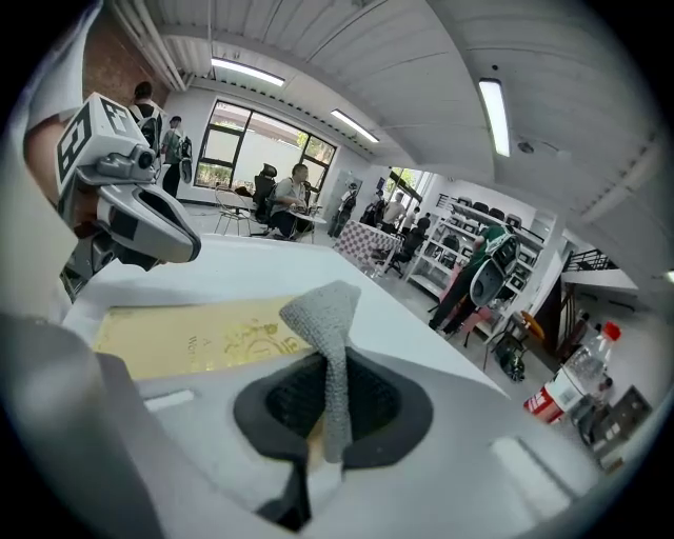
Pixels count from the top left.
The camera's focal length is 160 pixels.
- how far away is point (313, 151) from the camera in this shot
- Approximately 4.01 meters
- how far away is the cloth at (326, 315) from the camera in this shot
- Approximately 0.11 meters
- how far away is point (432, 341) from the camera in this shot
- Approximately 0.30 meters
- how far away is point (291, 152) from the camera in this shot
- Approximately 3.76 meters
